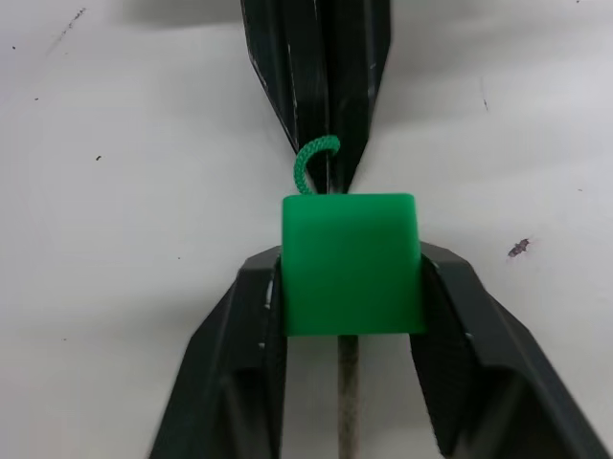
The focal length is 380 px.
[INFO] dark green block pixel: 352,277
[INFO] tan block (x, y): no tan block visible
